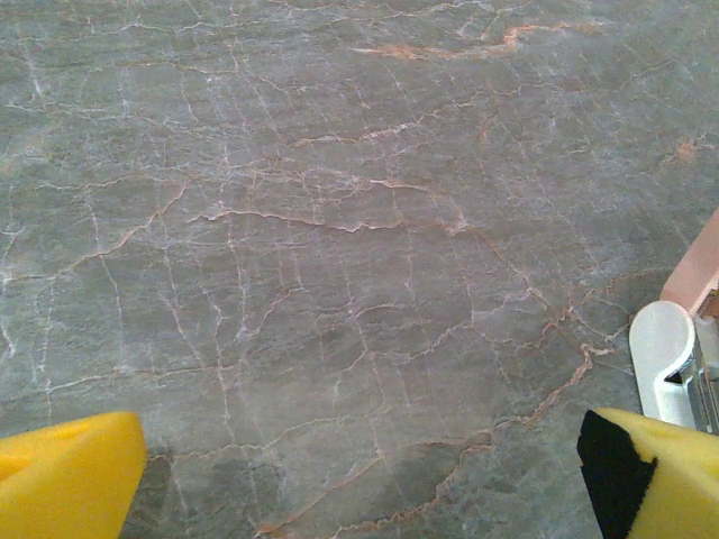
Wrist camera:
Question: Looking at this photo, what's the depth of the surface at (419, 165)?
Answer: 18.6 centimeters

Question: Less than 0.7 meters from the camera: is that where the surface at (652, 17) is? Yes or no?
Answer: yes

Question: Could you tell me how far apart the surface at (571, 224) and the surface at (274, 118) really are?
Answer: 13.4 centimeters

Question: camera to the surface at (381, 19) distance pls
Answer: 22.7 centimeters

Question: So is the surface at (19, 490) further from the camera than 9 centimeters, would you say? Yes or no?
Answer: no

